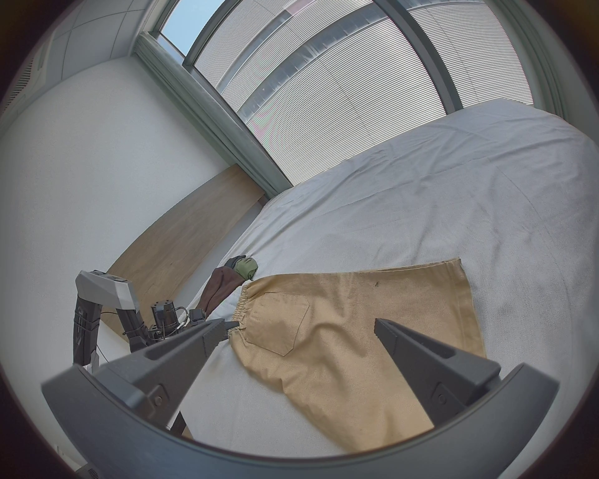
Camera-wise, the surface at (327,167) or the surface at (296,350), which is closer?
The surface at (296,350).
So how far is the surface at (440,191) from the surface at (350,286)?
30.4 cm.
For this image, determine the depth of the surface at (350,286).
26.6 cm.
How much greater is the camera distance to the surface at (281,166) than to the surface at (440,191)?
106.5 cm.
